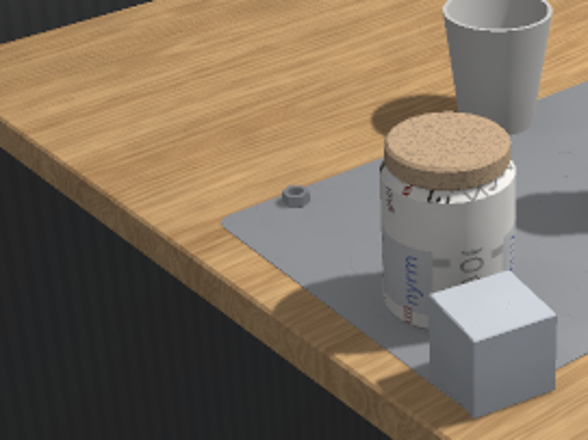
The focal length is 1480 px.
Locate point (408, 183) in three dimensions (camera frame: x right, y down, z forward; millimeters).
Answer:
(64, -20, 824)

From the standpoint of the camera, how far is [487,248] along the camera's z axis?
837 mm

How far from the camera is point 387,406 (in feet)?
2.708

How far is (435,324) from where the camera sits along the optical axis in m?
0.814

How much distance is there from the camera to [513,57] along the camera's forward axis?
1036mm

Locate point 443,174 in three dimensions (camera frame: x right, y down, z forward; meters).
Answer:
(0.082, -0.025, 0.811)

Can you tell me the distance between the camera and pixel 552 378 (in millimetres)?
807

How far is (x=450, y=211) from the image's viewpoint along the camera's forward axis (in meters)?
0.819

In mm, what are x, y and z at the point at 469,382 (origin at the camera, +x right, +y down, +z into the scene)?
(93, 87, 790)

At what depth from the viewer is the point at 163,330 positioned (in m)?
1.511

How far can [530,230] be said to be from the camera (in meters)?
0.960

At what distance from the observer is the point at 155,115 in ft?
3.735
